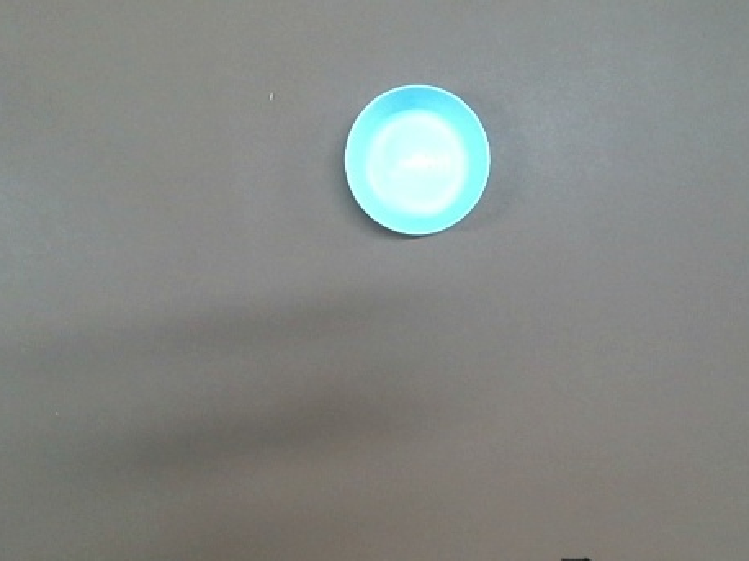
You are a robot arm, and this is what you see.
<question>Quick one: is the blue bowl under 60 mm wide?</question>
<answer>No.</answer>
